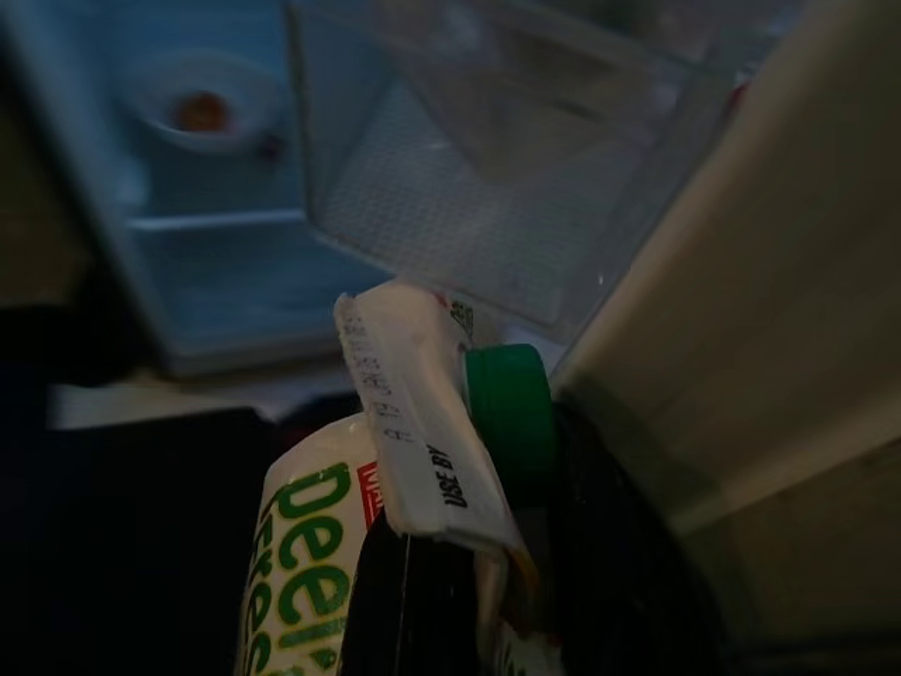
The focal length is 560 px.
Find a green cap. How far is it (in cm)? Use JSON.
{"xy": [507, 409], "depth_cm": 8.1}
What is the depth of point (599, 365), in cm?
8.9
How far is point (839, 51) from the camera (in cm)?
6.9
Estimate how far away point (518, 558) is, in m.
0.065
